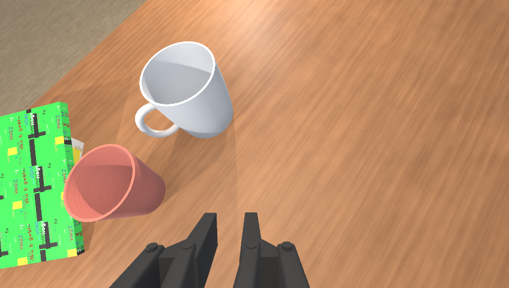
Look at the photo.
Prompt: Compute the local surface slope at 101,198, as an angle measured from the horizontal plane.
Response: Approx. 81°

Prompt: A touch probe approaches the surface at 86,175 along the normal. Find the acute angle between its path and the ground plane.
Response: Approx. 9°

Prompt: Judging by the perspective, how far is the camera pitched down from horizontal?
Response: Approx. 65°

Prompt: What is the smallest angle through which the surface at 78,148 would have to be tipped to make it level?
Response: Approx. 90°

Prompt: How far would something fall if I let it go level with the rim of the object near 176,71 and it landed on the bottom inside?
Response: Approx. 10 cm

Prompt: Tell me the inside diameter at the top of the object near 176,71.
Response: Approx. 9 cm

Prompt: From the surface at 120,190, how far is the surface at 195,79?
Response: Approx. 20 cm

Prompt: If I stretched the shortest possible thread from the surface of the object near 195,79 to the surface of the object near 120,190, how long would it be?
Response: Approx. 3 cm

